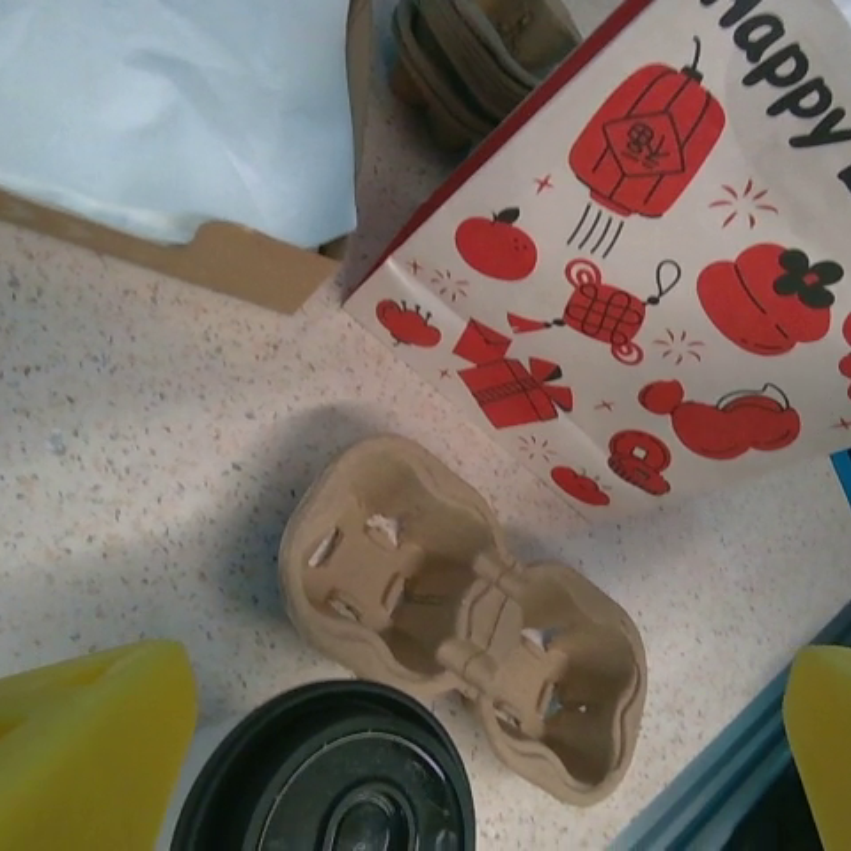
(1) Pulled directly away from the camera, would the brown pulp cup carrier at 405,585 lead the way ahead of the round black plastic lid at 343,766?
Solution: Yes
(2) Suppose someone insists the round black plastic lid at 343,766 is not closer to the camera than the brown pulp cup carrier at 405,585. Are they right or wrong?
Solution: Wrong
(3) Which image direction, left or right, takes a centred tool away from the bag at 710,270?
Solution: Left
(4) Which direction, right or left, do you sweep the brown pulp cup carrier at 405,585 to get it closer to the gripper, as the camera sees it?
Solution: Right
